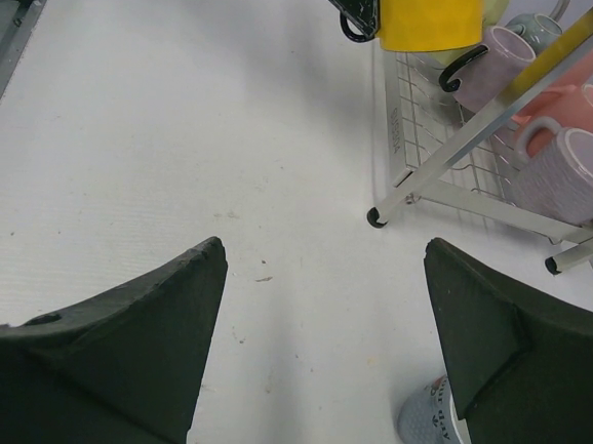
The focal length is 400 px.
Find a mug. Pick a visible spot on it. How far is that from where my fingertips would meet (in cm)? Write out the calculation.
Where the fingertips would meet: pixel (325, 248), depth ≈ 14.9 cm
Mug: pixel (578, 177), depth ≈ 40.8 cm
Ahead = object depth - fingertip depth = 40.8 - 14.9 = 25.9 cm
Right of the fingertips ≈ 25.7 cm
Down from the fingertips ≈ -4.1 cm
Total distance = sqrt(ahead^2 + right^2 + down^2) = sqrt(25.9^2 + 25.7^2 + (-4.1)^2) = 36.7 cm
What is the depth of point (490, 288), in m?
0.10
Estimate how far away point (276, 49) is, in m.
0.52
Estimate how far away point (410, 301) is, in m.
0.40
